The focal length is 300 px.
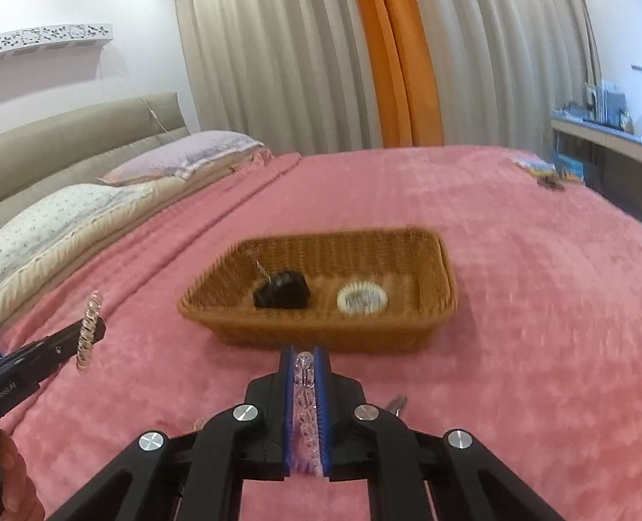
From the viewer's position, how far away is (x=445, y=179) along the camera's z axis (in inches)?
31.09

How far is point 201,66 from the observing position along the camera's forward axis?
192.4 centimetres

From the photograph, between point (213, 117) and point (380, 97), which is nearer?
point (380, 97)

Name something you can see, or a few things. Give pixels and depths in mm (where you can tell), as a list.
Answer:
- thinner beaded bracelet (305, 404)
- wicker basket (445, 276): 274 mm
- pink blanket (526, 306): 296 mm

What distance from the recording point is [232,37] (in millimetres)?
1744

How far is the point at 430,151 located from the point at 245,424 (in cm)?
135.9

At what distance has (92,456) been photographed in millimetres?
186

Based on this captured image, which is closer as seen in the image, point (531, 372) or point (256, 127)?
point (531, 372)

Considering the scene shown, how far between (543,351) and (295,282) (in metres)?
0.277

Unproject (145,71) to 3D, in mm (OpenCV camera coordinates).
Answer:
(-1164, -1323, 1509)

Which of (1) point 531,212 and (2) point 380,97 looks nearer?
(1) point 531,212

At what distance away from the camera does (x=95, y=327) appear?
0.150 metres

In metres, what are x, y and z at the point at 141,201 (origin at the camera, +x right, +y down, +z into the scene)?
(-0.520, -0.182, 0.762)

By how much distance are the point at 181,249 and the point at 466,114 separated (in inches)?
76.44

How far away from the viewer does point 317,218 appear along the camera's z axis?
0.649 metres

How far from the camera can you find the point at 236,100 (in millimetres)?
2024

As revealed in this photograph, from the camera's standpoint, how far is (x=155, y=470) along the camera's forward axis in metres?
0.049

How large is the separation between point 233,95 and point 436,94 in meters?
1.472
